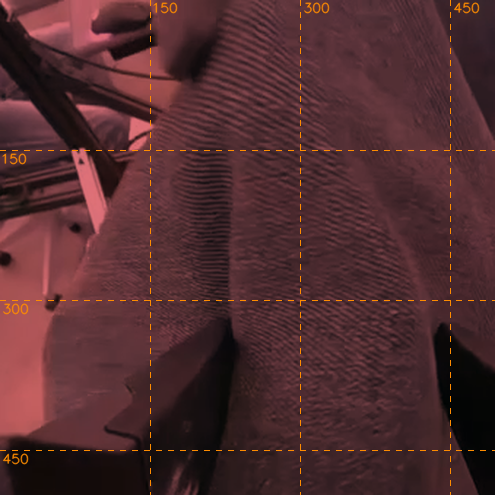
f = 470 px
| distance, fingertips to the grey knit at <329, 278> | 0.8 inches |
